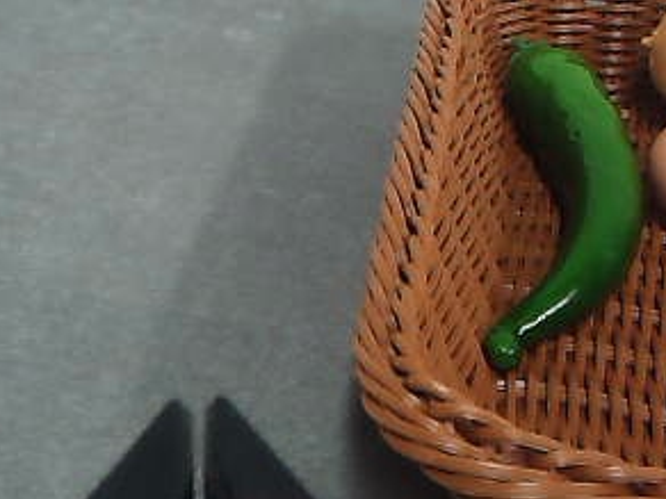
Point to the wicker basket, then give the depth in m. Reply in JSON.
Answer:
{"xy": [457, 420], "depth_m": 0.211}

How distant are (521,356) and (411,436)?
0.095m

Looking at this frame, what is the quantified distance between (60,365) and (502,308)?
5.18 inches

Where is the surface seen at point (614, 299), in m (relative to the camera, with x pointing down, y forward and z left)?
(0.015, 0.332, -0.085)

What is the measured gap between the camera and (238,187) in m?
0.375

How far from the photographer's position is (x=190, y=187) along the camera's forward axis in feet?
1.221

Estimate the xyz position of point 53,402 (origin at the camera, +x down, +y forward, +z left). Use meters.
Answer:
(0.042, 0.279, 0.076)

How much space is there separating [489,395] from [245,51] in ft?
0.779

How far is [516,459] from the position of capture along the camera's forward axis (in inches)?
8.18

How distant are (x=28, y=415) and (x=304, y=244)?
115 millimetres

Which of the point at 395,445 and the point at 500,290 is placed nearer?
the point at 395,445

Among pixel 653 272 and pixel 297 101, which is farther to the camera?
pixel 297 101

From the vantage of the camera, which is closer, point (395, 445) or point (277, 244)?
point (395, 445)

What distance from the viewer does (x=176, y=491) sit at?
99mm

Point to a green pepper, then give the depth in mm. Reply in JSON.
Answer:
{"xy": [580, 181], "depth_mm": 342}

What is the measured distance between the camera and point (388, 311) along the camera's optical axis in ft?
0.768

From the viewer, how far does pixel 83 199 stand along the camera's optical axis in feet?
1.179

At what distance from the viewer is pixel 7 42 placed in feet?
1.486

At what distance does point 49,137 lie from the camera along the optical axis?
15.35 inches
